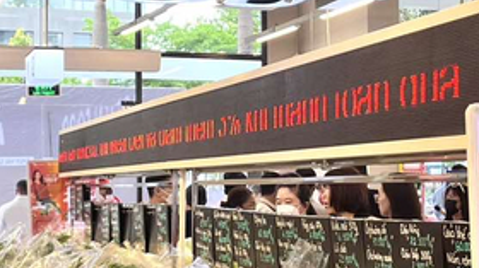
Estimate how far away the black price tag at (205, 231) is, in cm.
479.3
